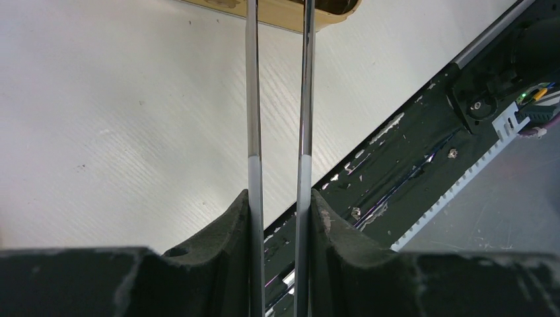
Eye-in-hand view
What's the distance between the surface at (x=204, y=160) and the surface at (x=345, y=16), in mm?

151 millimetres.

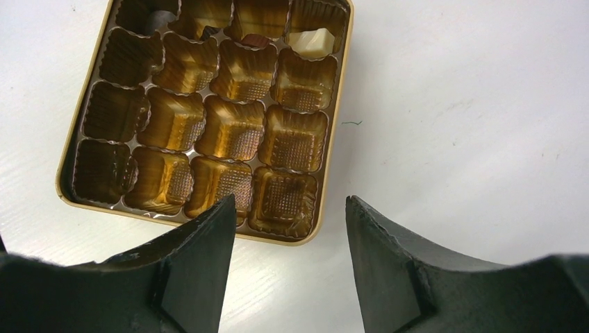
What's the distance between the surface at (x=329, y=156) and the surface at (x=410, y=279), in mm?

127 millimetres.

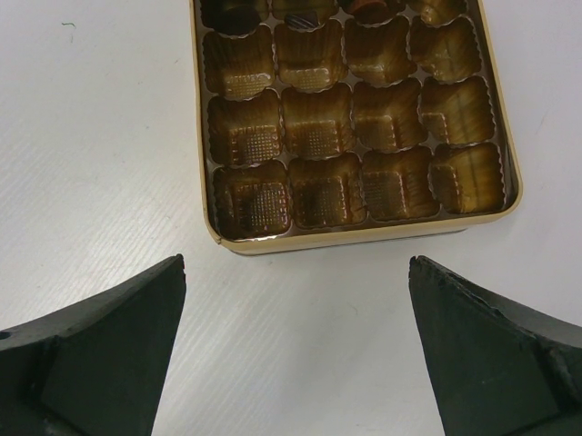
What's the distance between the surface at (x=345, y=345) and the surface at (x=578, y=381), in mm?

212 millimetres.

